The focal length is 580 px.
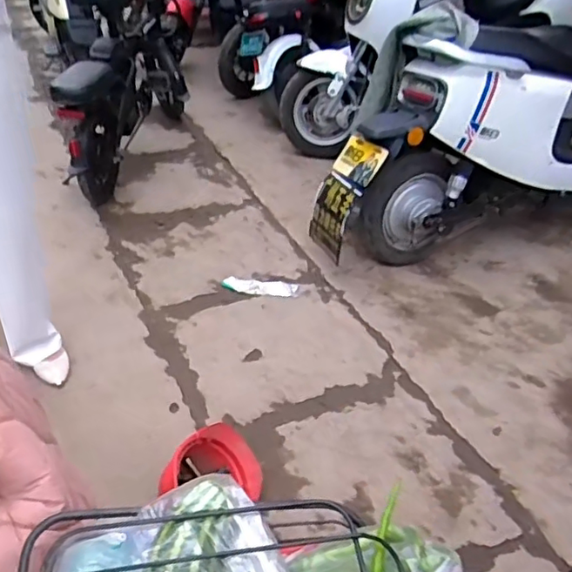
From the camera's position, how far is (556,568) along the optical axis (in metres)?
1.26

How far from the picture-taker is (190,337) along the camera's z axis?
1681 millimetres

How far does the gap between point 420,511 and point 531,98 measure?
1170mm

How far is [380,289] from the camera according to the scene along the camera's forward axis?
1.89 m

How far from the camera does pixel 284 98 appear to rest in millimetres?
2480

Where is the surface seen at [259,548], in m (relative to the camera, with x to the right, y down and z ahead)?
(-0.021, 0.200, 0.425)

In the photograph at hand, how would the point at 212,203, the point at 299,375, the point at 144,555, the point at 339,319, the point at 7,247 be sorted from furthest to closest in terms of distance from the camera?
1. the point at 212,203
2. the point at 339,319
3. the point at 299,375
4. the point at 7,247
5. the point at 144,555

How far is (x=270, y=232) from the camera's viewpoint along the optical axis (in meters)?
2.17

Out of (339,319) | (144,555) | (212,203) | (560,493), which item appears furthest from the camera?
(212,203)

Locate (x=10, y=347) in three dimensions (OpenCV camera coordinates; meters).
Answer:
(-0.696, 0.156, 1.394)

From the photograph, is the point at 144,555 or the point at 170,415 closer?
the point at 144,555

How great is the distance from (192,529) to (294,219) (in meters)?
1.75

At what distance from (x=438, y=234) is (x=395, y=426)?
0.68 m

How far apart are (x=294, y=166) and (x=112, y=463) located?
1.70 meters

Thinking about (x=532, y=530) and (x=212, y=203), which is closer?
(x=532, y=530)

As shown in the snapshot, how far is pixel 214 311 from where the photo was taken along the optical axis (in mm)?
1787

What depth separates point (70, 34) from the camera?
8.389 ft

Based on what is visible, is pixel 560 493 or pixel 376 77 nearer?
pixel 560 493

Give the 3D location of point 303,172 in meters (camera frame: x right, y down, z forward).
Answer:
(0.071, -0.495, 2.598)

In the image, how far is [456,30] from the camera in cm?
163.2

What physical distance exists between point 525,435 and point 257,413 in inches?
27.37

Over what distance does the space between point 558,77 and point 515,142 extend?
0.19m

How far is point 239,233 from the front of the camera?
2151 mm
